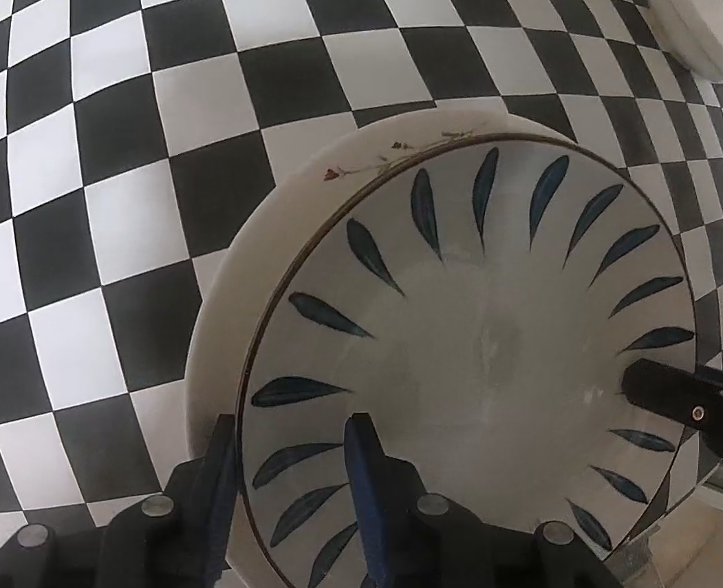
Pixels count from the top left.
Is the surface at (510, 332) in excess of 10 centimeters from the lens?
yes
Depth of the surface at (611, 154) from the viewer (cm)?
approximately 22.0 centimeters
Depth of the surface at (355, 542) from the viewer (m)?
approximately 0.142 meters
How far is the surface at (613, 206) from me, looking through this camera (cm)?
approximately 14.5 centimeters
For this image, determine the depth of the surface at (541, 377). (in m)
approximately 0.166 meters
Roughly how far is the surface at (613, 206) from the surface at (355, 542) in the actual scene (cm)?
approximately 16.5 centimeters
